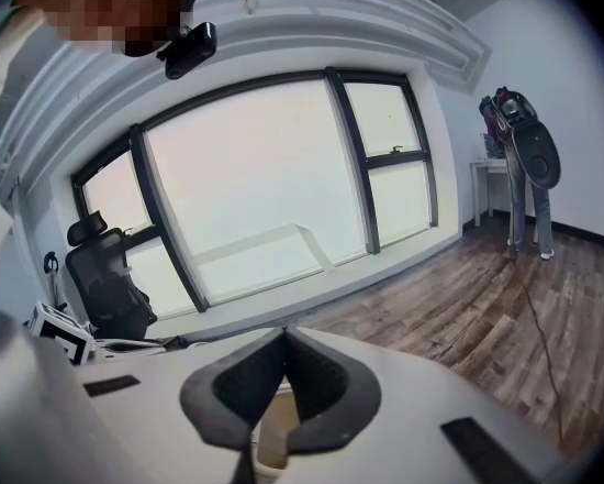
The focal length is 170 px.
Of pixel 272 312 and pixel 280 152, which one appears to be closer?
pixel 272 312

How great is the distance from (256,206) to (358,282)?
98.2 centimetres

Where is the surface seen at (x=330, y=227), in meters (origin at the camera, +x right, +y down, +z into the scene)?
(0.246, -0.130, 1.443)

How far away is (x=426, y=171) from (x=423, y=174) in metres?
0.053

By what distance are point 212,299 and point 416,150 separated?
2511 mm

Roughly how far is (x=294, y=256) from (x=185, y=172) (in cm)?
115.3

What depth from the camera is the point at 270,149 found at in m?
1.184

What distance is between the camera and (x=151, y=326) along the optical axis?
1.113 m

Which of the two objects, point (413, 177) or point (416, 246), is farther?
point (413, 177)

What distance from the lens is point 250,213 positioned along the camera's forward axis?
1265 mm

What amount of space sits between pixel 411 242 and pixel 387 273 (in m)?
0.538

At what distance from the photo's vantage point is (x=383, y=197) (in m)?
1.491

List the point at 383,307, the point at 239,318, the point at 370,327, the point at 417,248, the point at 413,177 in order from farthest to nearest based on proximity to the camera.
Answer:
1. the point at 413,177
2. the point at 417,248
3. the point at 239,318
4. the point at 383,307
5. the point at 370,327

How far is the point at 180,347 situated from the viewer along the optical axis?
0.928 meters

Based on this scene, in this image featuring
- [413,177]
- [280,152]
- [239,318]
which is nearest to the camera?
[239,318]

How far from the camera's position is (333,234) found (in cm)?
146.6

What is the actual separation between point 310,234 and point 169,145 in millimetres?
1397

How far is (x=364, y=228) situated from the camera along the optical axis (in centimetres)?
149.9

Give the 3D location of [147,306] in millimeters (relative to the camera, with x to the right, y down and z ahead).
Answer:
(-899, 381, 695)

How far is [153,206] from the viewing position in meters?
0.982

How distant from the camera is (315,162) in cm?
128.7

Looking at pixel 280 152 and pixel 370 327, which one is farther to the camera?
pixel 280 152

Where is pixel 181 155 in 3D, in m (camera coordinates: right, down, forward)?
(-0.933, -0.695, 1.025)
